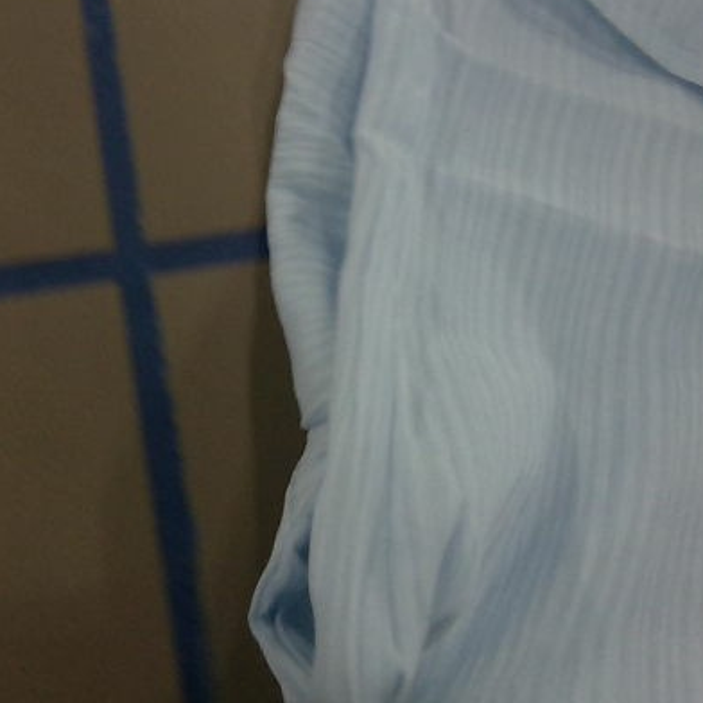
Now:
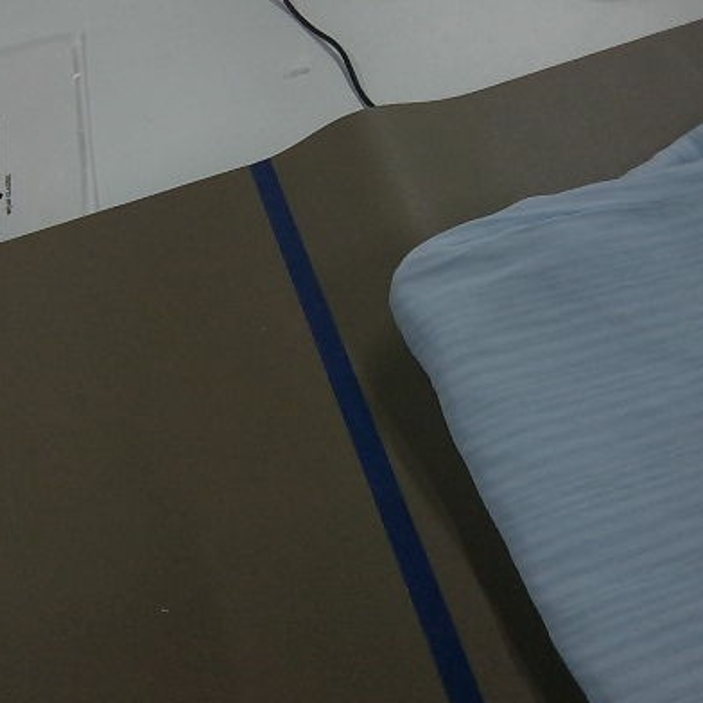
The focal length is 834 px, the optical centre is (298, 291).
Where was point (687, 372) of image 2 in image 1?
out of view
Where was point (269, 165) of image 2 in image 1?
out of view
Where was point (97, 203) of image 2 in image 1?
out of view
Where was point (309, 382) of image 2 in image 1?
out of view
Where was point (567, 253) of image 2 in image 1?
out of view
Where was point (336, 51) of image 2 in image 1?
out of view
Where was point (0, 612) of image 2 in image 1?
out of view
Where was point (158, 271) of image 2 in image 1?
out of view
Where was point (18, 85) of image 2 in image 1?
out of view
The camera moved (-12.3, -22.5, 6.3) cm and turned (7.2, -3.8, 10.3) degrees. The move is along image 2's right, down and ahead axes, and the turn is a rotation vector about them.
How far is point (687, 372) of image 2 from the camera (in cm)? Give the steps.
In image 1: out of view, so can't triangulate
Depth ≈ 30.3 cm
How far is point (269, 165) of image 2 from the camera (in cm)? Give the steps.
In image 1: out of view, so can't triangulate
Depth ≈ 37.9 cm
